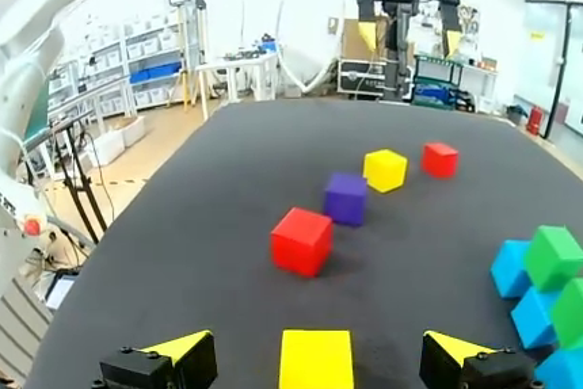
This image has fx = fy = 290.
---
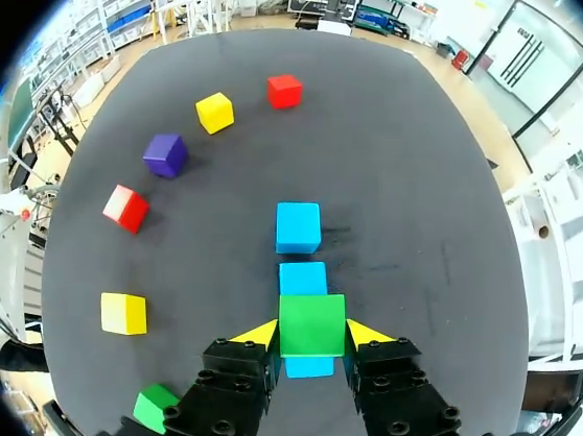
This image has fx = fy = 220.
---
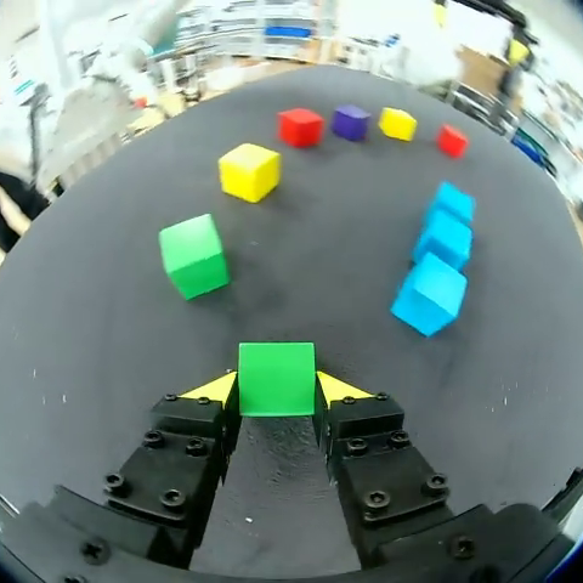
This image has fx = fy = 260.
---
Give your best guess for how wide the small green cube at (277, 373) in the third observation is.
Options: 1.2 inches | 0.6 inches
1.2 inches

